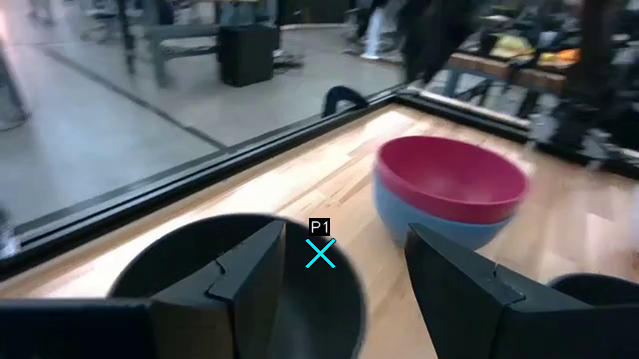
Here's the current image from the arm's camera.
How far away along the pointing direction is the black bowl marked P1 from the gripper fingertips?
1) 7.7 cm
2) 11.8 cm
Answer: 2) 11.8 cm
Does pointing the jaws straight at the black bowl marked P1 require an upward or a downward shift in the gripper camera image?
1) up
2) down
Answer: 2) down
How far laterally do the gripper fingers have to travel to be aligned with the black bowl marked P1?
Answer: left 1.2 cm
